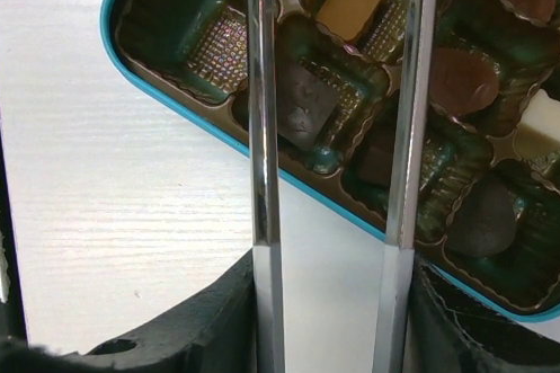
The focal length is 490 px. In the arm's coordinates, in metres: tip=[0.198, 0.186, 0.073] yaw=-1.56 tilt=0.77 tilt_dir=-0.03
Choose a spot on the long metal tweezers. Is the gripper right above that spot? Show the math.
Long metal tweezers: pixel (263, 152)
Spot straight below the gripper: (328, 219)
Error right in the picture: about -0.017 m
Error up in the picture: about 0.031 m
Picture right, in the arm's axes = (cos(yaw), sin(yaw)) = (cos(-1.56), sin(-1.56)) = (0.011, -1.000)
Picture up, in the arm's axes = (-sin(yaw), cos(yaw)) = (1.000, 0.011)
Move = error right * picture right + error up * picture up = -0.017 * (0.011, -1.000) + 0.031 * (1.000, 0.011) = (0.031, 0.017) m
New position = tip + move = (0.198, 0.186) + (0.031, 0.017) = (0.229, 0.203) m
Length of the move = sqrt(0.031^2 + 0.017^2) = 0.035 m
Lined up (within 0.02 m)? 0.035 >= 0.02, so no
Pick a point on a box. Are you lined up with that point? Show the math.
Box: pixel (171, 6)
Spot straight below the gripper: (328, 219)
Error right in the picture: about -0.056 m
Error up in the picture: about 0.083 m
Picture right, in the arm's axes = (cos(yaw), sin(yaw)) = (cos(-1.56), sin(-1.56)) = (0.011, -1.000)
Picture up, in the arm's axes = (-sin(yaw), cos(yaw)) = (1.000, 0.011)
Move = error right * picture right + error up * picture up = -0.056 * (0.011, -1.000) + 0.083 * (1.000, 0.011) = (0.082, 0.057) m
New position = tip + move = (0.198, 0.186) + (0.082, 0.057) = (0.280, 0.243) m
Length of the move = sqrt(0.082^2 + 0.057^2) = 0.100 m
Lined up (within 0.02 m)? 0.100 >= 0.02, so no
